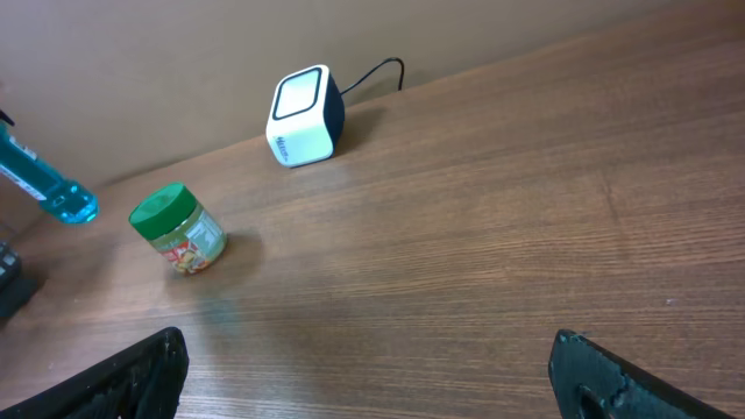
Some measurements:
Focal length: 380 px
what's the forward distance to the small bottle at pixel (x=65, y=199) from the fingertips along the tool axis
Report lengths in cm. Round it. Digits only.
26

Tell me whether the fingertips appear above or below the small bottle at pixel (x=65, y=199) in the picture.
below

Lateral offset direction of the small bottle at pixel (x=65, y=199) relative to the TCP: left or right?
left

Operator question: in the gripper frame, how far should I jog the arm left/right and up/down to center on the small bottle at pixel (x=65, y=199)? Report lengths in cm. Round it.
30 to the left, then 7 down

